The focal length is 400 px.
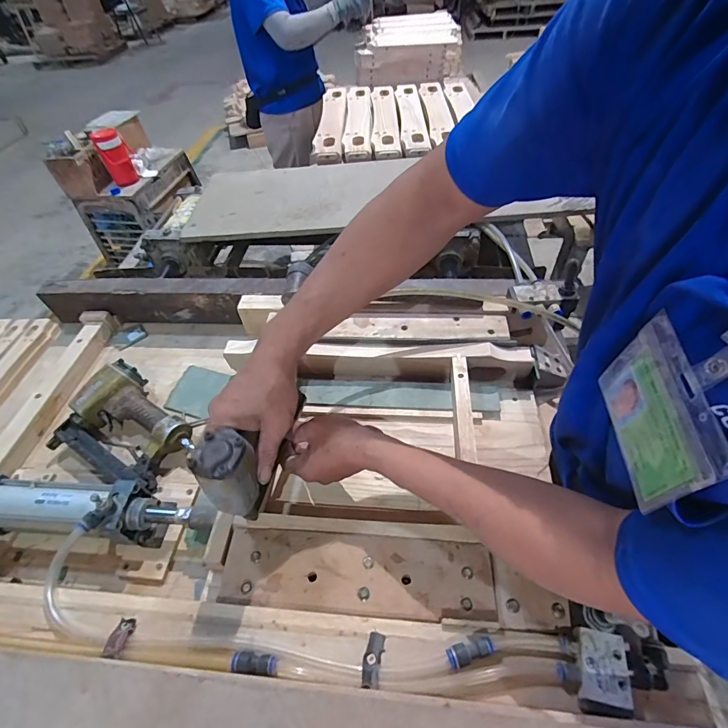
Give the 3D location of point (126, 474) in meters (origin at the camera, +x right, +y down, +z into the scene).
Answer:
(-0.342, 0.159, 0.579)

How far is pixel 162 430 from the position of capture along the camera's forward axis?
59.2 cm

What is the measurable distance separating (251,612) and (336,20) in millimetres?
1721

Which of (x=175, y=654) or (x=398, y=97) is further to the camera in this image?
(x=398, y=97)

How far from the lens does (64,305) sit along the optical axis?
0.804 metres

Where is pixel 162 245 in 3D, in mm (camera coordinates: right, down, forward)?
(-433, -255, 865)

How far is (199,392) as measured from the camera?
68.2cm

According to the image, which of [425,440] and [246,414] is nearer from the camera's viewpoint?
[246,414]

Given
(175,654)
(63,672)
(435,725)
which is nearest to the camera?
(435,725)

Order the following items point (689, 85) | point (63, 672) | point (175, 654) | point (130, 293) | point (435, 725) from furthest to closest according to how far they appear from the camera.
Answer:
1. point (130, 293)
2. point (175, 654)
3. point (63, 672)
4. point (435, 725)
5. point (689, 85)

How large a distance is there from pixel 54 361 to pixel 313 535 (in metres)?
0.655

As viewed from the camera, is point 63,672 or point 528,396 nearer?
point 63,672

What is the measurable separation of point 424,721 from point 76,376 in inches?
29.67

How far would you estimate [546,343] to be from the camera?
28.10 inches

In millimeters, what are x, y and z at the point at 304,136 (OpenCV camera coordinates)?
(-250, -954, 1692)

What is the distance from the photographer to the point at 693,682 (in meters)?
0.350

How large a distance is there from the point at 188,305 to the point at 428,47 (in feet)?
3.929

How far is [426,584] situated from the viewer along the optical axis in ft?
1.365

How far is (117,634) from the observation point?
0.390 m

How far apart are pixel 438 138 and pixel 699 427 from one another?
3.260 ft

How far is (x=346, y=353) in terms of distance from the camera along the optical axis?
0.642m

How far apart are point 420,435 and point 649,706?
0.354 meters

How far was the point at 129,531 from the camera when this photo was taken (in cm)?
50.5
